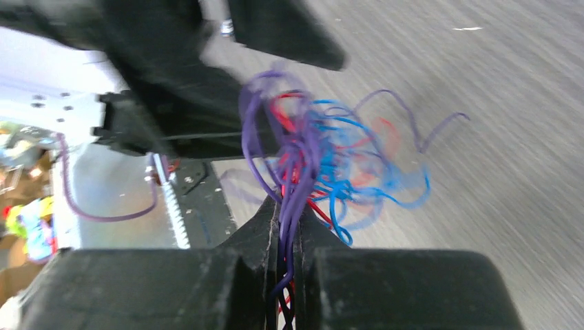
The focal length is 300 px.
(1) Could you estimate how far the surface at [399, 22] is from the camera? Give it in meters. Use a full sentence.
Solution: The depth of the surface at [399, 22] is 0.345 meters.
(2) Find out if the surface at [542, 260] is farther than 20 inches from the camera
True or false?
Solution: false
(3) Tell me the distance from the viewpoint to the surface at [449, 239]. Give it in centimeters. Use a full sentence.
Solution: The surface at [449, 239] sits 28.2 centimeters from the camera.
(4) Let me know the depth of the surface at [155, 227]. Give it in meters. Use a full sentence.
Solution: Along the camera's viewing axis, the surface at [155, 227] is 0.544 meters out.
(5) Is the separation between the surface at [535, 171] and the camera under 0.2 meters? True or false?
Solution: false
